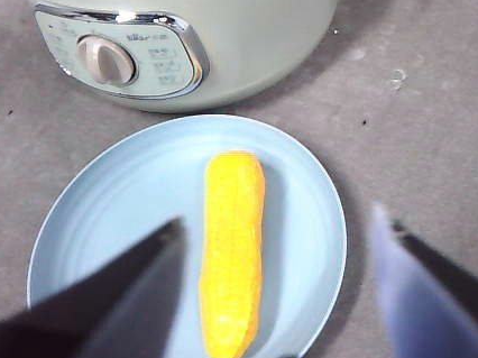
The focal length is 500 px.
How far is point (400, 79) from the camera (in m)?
0.405
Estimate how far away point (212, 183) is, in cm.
33.2
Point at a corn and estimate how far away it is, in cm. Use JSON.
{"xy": [230, 281], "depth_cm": 29.4}
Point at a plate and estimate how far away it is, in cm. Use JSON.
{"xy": [145, 182], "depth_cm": 36.9}
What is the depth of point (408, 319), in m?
0.105
